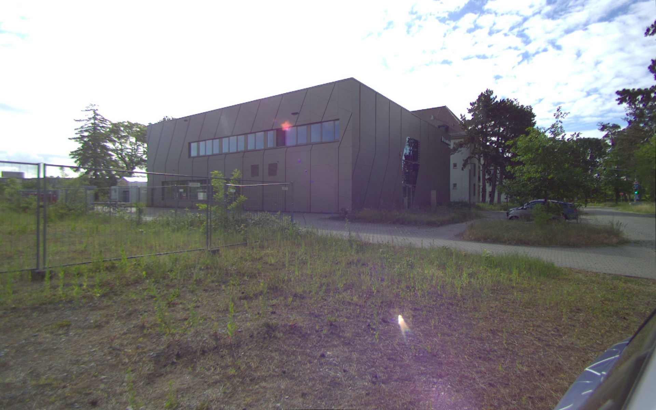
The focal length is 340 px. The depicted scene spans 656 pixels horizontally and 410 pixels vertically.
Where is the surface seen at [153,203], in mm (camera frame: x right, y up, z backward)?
(-20939, -329, -41883)

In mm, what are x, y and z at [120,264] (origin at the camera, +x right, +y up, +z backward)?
(-4218, -1262, -7057)

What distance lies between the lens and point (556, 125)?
54.2 feet

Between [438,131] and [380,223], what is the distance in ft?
94.2

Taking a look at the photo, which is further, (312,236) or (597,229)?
(597,229)

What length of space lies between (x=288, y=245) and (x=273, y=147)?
22.0 metres

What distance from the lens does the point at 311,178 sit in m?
27.6

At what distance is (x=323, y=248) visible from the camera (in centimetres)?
844

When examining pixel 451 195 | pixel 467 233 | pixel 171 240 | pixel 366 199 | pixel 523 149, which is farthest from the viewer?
pixel 451 195

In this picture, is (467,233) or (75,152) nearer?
(467,233)

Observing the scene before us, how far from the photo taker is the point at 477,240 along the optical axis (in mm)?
11991

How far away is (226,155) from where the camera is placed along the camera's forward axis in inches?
1322

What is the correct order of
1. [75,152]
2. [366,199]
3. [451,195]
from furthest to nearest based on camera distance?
[75,152]
[451,195]
[366,199]

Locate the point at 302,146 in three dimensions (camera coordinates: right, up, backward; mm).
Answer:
(-1702, 4358, -28041)

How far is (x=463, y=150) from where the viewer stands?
54.3m

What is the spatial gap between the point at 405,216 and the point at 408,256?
36.9 ft

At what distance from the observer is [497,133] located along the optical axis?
48.4 m

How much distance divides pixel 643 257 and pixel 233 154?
30137 mm

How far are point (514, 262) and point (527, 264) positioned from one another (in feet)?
0.94

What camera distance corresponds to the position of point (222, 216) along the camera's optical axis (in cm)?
1327

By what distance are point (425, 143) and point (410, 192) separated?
7.09 m

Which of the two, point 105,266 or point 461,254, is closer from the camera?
point 105,266

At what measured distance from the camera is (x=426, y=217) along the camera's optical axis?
1815cm
